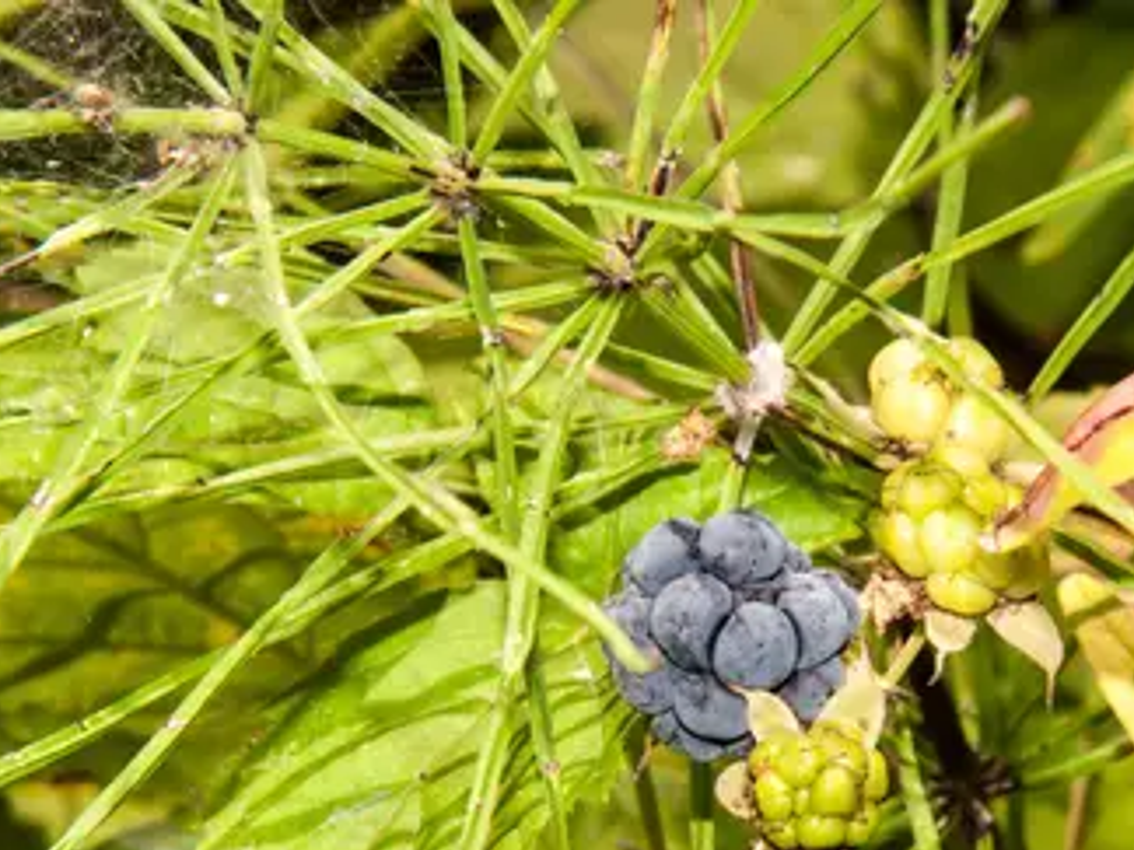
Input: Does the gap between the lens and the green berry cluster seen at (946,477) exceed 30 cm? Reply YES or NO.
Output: NO
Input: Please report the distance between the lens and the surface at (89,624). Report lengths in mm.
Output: about 218 mm
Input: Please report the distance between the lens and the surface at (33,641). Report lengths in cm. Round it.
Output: about 22 cm
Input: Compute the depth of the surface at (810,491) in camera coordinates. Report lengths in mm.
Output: about 176 mm
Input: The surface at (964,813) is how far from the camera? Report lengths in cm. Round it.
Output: about 19 cm
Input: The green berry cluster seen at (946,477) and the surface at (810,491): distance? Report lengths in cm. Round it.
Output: about 2 cm
